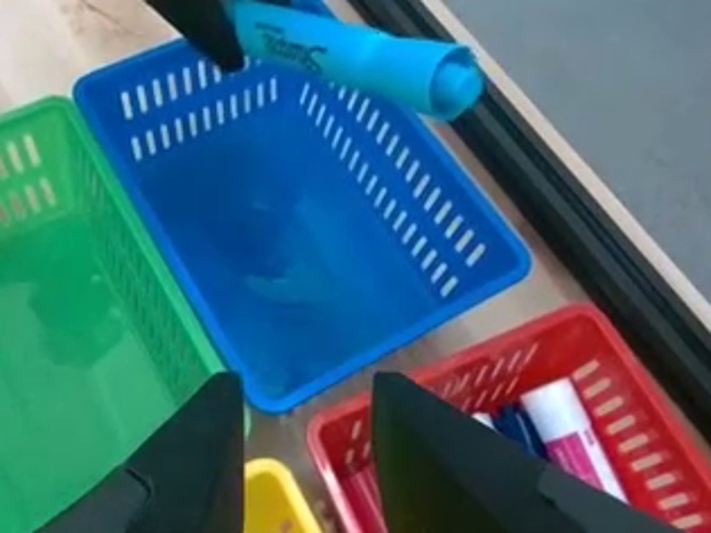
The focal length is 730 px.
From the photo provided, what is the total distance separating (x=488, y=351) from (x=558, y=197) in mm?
110

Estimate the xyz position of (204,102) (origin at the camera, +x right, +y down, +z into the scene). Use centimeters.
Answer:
(-6.8, -7.2, 31.9)

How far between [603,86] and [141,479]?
1661 mm

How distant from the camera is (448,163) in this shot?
0.28m

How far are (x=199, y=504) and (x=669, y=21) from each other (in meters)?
1.87

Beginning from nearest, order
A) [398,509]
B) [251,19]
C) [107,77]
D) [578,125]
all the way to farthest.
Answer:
[398,509]
[251,19]
[107,77]
[578,125]

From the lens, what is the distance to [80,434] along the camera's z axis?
266 millimetres

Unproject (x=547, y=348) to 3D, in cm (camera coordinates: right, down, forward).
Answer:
(6.6, 2.9, 27.4)

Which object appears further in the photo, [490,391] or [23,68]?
[23,68]

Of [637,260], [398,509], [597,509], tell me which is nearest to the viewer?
[597,509]

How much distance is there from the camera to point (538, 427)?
0.908ft

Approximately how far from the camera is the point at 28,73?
0.34 meters

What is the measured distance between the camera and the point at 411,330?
0.825 feet

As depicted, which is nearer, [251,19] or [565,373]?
[251,19]

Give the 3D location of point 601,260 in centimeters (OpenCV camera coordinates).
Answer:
(10.0, -0.2, 32.6)

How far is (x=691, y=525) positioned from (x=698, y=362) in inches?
3.04

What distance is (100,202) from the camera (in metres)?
0.27

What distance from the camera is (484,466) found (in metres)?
0.08

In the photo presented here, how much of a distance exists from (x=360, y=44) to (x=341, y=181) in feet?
0.46

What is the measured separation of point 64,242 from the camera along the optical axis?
0.30 metres

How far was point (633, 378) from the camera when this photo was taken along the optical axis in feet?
0.85

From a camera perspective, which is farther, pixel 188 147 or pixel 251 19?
pixel 188 147
